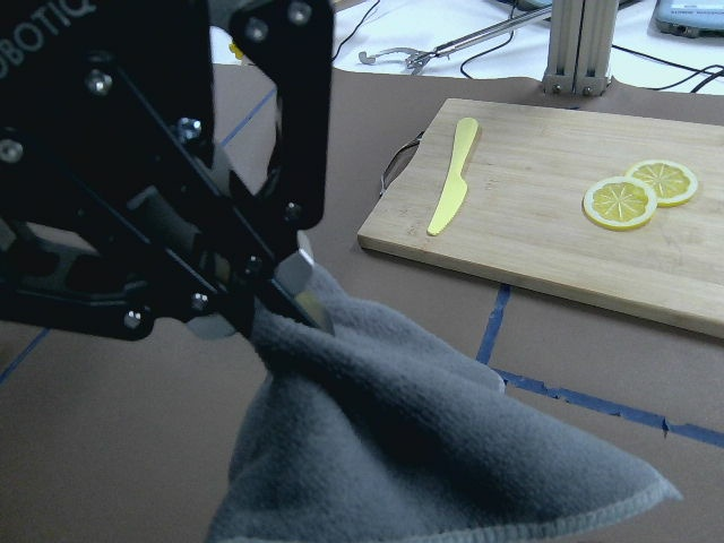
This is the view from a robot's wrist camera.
[request] What is the depth value of point (190, 410)? Roughly is fine.
[reply] Approx. 413 mm.
[request] I'd like the distance from the camera to point (485, 175). Roughly is fine.
[reply] Approx. 511 mm.
[request] Compute the depth of point (329, 67) in camera coordinates. Roughly is fine.
[reply] Approx. 132 mm.
[request] For this photo, is point (613, 376) or point (567, 479) closer to the camera?
[reply] Point (567, 479).
[request] Point (371, 422) — depth? Roughly is fine.
[reply] Approx. 143 mm.
[request] What is the depth value of point (165, 236)? Roughly is fine.
[reply] Approx. 141 mm.
